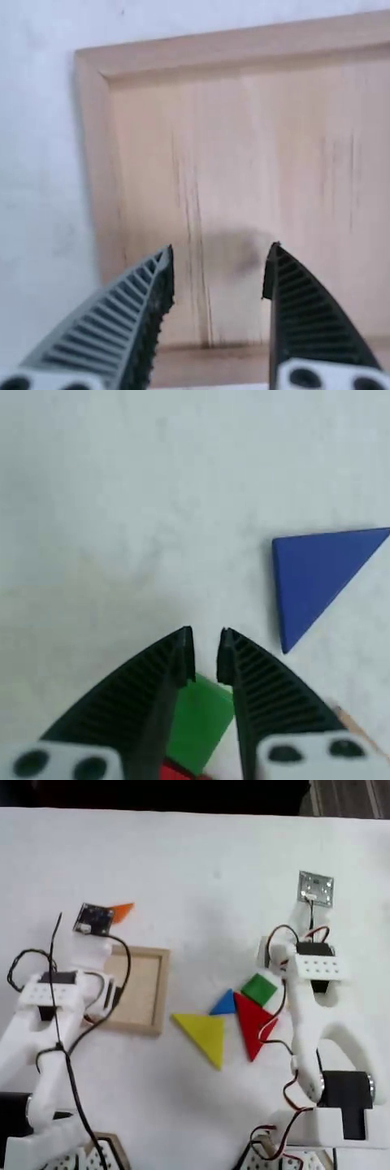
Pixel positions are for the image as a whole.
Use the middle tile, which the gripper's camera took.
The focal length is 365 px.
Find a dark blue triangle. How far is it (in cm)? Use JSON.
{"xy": [321, 577], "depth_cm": 14.8}
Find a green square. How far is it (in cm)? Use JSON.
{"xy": [203, 723], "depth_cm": 14.9}
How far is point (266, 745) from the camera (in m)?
0.07
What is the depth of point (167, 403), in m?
0.16
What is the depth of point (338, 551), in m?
0.15
